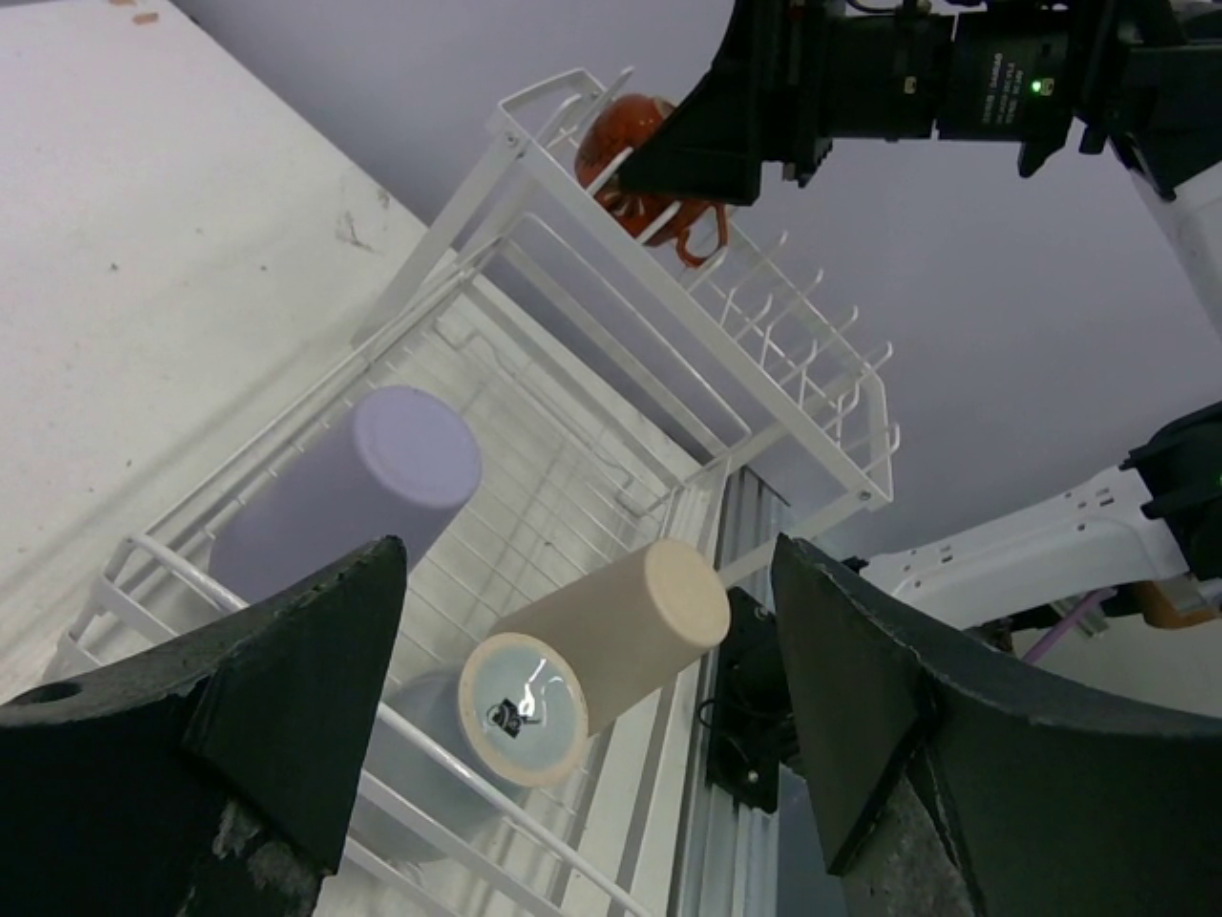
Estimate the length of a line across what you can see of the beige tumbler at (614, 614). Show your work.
True span ≈ 6.9 cm
Endpoints: (586, 575), (664, 684)
Span in the image = sqrt((664 - 586)^2 + (684 - 575)^2) = 134 px
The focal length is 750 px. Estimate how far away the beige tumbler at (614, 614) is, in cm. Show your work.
Distance from the camera = focal length * true span / span in the image = 750 * 6.9 / 134 = 38.6 cm
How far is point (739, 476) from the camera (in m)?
0.852
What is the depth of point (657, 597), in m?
0.360
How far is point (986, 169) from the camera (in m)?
0.637
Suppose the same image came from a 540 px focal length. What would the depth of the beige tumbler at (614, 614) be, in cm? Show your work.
Distance from the camera = focal length * true span / span in the image = 540 * 6.9 / 134 = 27.8 cm
